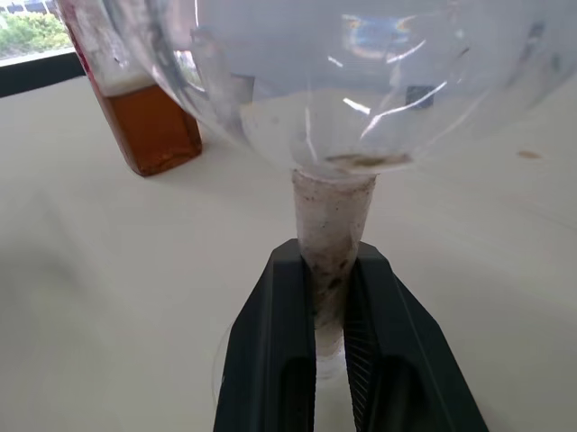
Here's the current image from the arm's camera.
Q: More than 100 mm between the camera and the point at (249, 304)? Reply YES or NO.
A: NO.
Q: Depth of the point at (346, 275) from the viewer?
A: About 77 mm.
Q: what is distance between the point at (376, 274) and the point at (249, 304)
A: About 27 mm.
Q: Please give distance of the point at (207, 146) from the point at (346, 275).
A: About 241 mm.
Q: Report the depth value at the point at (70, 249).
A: About 202 mm.
